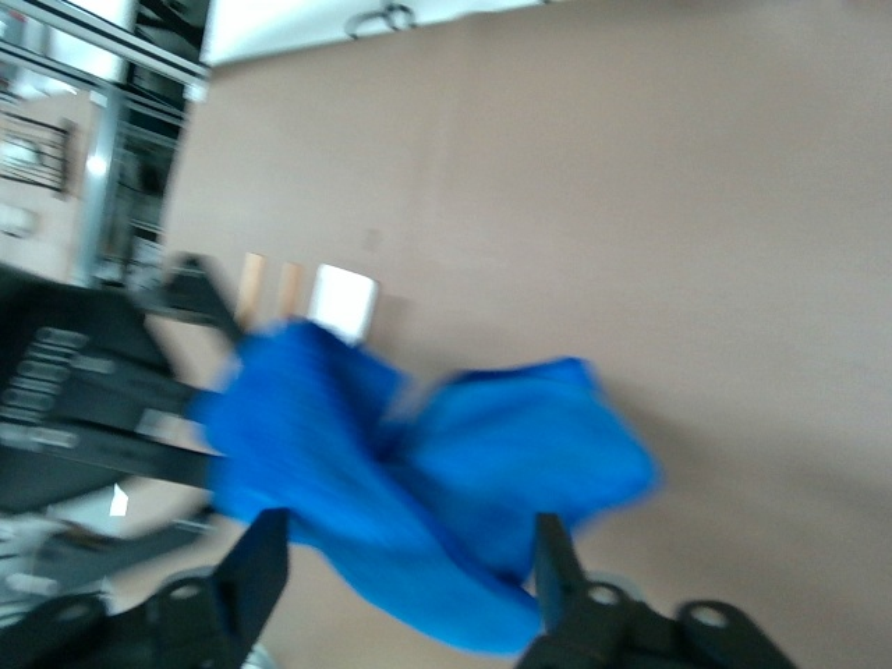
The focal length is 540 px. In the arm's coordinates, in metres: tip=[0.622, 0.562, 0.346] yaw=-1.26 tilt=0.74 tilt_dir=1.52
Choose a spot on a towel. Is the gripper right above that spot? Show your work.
Towel: pixel (418, 474)
Spot straight below the gripper: (433, 527)
Gap right in the picture: about -0.022 m
Gap up in the picture: about 0.013 m
Picture right, in the arm's axes = (cos(yaw), sin(yaw)) = (cos(-1.26), sin(-1.26)) = (0.306, -0.952)
Picture up, in the arm's axes = (-sin(yaw), cos(yaw)) = (0.952, 0.306)
Move = gap right * picture right + gap up * picture up = -0.022 * (0.306, -0.952) + 0.013 * (0.952, 0.306) = (0.006, 0.025) m
Goal = tip + move = (0.622, 0.562) + (0.006, 0.025) = (0.628, 0.587) m
Length of the move = sqrt(0.006^2 + 0.025^2) = 0.026 m
Lined up (within 0.02 m)? 0.026 >= 0.02, so no
